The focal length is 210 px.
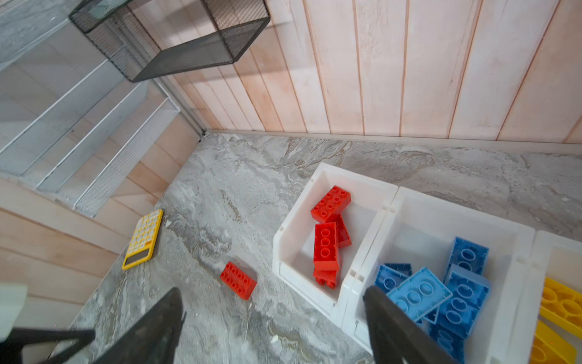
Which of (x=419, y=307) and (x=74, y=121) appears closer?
(x=419, y=307)

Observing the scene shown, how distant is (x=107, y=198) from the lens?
444 millimetres

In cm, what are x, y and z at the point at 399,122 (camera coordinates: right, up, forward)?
(21.1, 11.0, 43.4)

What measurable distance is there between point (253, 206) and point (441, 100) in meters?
0.389

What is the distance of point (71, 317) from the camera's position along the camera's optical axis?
20.65 inches

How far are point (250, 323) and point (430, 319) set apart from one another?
0.246 metres

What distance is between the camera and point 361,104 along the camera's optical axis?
0.438 meters

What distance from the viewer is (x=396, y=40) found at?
332 millimetres

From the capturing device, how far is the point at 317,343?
0.973 feet

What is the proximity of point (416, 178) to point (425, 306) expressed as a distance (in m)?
0.201

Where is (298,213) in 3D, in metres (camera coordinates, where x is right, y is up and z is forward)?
(0.009, -0.046, 0.333)

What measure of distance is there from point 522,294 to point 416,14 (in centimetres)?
32.1

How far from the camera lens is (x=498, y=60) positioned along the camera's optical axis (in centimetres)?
30.8

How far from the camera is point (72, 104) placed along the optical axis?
436 millimetres

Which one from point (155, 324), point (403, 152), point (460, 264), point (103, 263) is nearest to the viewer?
point (155, 324)

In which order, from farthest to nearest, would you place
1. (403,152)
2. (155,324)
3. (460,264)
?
(403,152) → (460,264) → (155,324)

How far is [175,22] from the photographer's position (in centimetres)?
45.3

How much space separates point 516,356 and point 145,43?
0.754 metres

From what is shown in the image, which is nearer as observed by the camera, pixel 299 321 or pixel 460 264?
pixel 460 264

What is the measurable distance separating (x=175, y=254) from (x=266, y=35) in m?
0.481

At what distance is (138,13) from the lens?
1.528 feet

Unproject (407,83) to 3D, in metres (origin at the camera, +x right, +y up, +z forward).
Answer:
(0.195, 0.156, 0.374)

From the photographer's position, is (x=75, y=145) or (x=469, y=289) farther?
(x=75, y=145)
